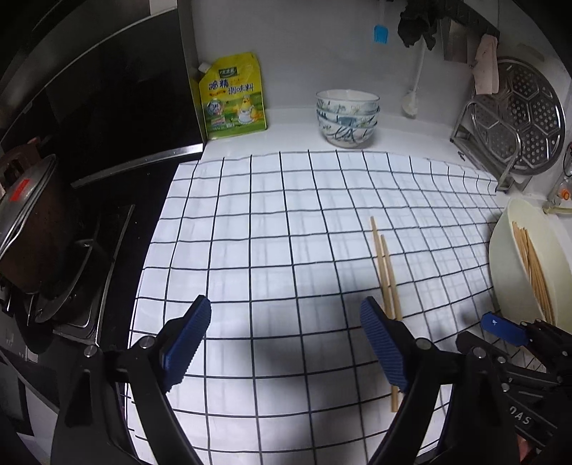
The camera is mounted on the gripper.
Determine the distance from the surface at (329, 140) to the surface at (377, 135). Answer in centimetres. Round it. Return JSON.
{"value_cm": 15}
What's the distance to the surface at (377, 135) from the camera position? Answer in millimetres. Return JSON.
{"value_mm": 431}
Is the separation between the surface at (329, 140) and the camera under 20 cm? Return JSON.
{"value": false}
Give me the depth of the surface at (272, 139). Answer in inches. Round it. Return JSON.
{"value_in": 16}
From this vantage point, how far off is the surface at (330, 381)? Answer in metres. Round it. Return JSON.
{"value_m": 0.17}
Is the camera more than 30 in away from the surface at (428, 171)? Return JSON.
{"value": false}
